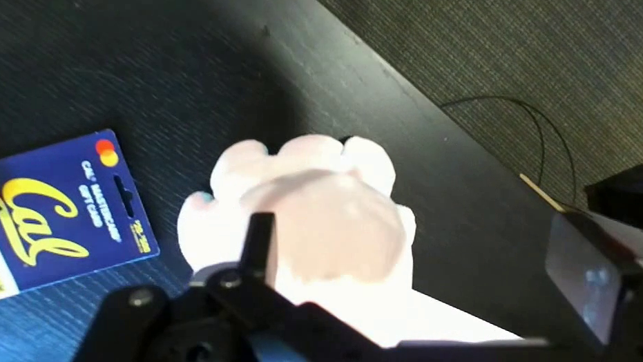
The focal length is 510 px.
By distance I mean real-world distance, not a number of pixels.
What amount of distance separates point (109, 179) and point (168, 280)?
83mm

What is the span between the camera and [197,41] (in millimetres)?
326

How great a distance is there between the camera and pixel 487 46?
1.072 meters

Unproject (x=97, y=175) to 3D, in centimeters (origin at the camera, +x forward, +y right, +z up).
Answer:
(34.0, -15.1, 0.4)

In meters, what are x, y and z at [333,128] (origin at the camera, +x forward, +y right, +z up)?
(0.347, 0.008, 0.036)

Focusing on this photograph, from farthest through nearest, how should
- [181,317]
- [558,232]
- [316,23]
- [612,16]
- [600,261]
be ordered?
[612,16] > [316,23] > [558,232] > [600,261] > [181,317]

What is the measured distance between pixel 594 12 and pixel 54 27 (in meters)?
1.078

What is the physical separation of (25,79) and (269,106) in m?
0.156

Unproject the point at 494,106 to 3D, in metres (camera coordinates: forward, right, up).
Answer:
(1.109, 0.377, 0.163)

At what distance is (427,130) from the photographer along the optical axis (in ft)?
1.153

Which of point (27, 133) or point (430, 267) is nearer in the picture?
point (27, 133)

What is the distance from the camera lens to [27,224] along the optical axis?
344mm

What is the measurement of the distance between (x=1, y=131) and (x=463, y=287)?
1.120 feet

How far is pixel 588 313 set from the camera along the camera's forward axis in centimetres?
14.0

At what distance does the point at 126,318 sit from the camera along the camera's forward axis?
0.331 ft

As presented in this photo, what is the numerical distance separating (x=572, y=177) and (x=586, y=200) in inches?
2.74

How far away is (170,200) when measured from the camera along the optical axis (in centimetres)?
35.2

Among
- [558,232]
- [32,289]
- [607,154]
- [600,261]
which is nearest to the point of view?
[600,261]

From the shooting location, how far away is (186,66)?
0.330m

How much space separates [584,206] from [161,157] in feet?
3.649

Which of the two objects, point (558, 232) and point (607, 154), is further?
point (607, 154)

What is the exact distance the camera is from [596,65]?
1092 mm

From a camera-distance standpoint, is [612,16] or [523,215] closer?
[523,215]
